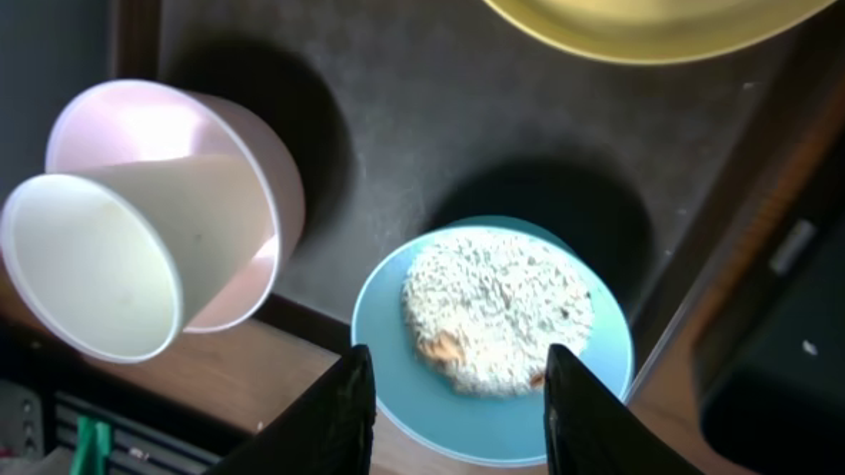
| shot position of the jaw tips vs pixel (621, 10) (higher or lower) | lower |
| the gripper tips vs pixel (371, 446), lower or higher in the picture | higher |
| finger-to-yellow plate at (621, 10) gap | 16.3 cm |
